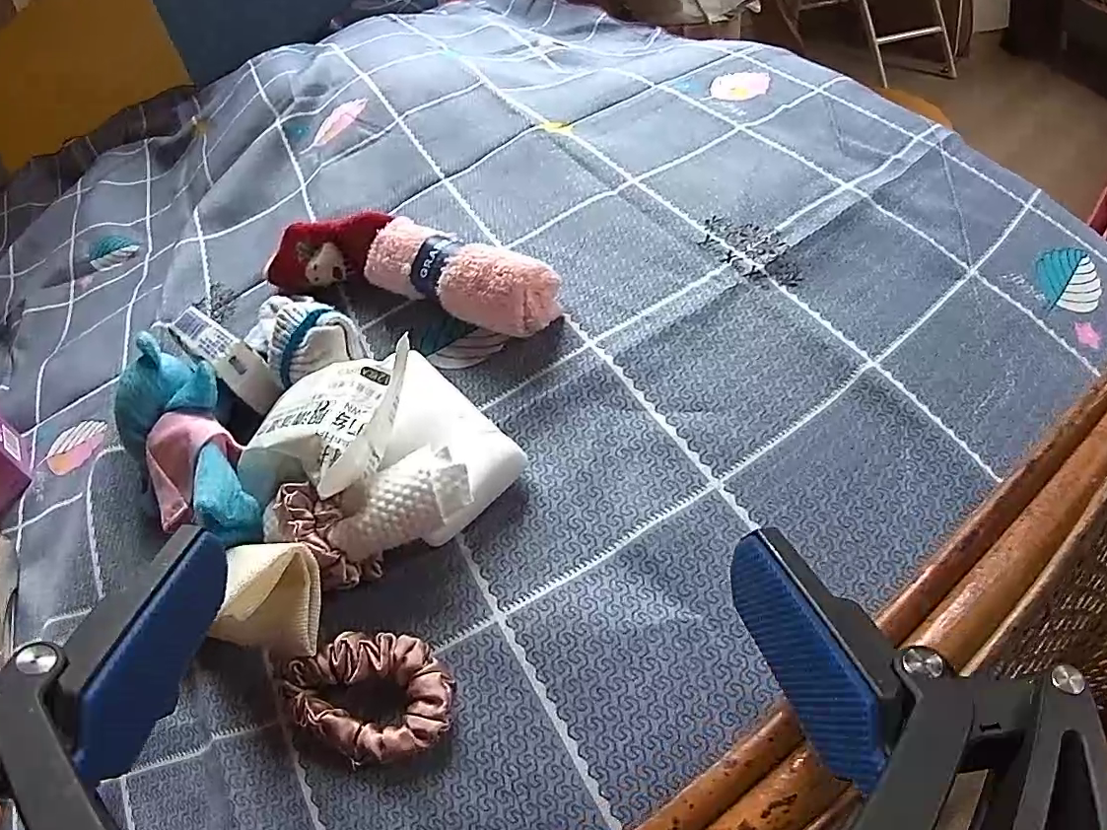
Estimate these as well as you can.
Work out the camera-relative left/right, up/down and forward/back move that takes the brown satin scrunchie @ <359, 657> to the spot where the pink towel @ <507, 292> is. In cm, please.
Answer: right: 6.0 centimeters, up: 14.6 centimeters and forward: 9.4 centimeters
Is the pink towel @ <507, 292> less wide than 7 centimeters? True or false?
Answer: true
